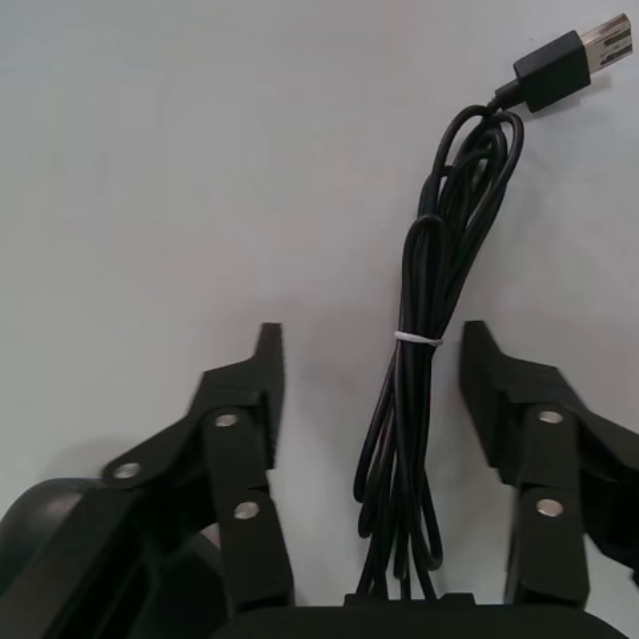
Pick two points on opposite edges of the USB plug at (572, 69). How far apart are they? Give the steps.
Actual span ≈ 1.6 cm
Edges: (557, 39), (582, 89)
Span in pixels = √((582 - 557)² + (89 - 39)²) = 56 px
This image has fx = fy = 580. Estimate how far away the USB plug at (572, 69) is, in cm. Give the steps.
Distance = focal length × actual span / span in pixels = 580 × 1.6 / 56 = 16.6 cm
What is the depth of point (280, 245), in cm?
19.3
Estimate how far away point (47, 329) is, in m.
0.21
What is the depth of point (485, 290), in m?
0.18
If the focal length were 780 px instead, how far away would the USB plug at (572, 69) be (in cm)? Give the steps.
Distance = focal length × actual span / span in pixels = 780 × 1.6 / 56 = 22.3 cm
